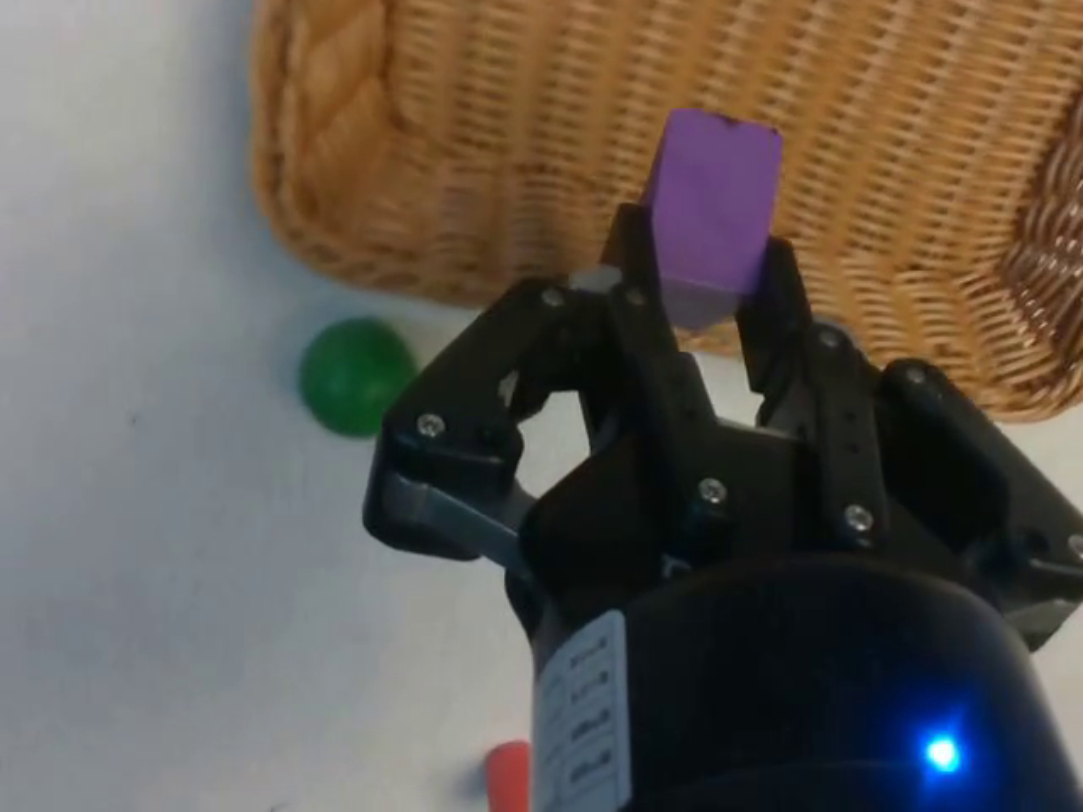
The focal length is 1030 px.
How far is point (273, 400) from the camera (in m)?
0.398
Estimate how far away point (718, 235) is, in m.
0.219
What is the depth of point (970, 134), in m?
0.365
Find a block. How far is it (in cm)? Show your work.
Position in the image: (711, 213)
Edges: (648, 208), (769, 237)
Apparent size = √((769 − 648)² + (237 − 208)²) = 124 px
Actual size ≈ 2.7 cm
Depth = focal length × actual size ÷ apparent size = 1030 × 2.7 ÷ 124 = 22.4 cm
